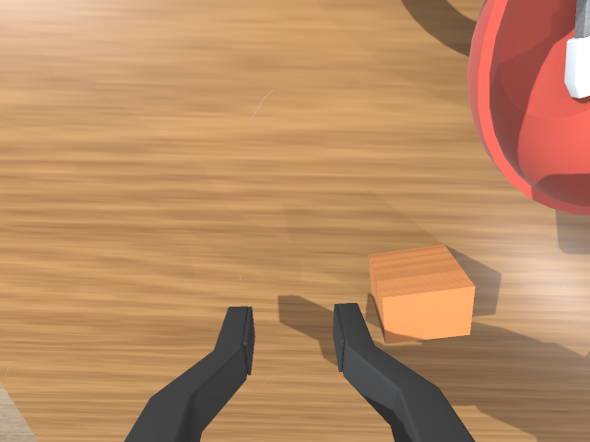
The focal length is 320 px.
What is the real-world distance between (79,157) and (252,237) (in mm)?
84

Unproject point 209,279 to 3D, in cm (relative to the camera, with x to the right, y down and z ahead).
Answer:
(-4.6, 3.2, 17.0)

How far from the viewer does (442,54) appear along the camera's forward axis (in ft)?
0.39

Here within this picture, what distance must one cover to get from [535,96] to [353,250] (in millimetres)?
96

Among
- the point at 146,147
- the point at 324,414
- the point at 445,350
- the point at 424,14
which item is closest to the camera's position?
the point at 424,14

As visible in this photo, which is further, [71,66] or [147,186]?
[147,186]

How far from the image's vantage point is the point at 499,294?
17.2cm

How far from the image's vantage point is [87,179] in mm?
144

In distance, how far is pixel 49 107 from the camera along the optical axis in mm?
130

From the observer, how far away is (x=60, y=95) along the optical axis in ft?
0.42

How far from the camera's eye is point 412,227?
0.15 meters

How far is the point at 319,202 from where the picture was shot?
5.82 inches

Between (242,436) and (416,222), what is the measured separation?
21.2 centimetres

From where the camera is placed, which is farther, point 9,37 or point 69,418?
point 69,418

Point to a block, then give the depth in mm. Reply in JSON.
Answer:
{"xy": [420, 295], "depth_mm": 132}

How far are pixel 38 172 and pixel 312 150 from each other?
4.89 inches

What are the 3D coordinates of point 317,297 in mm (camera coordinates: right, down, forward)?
(13, 43, 175)

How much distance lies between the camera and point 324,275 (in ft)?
0.55
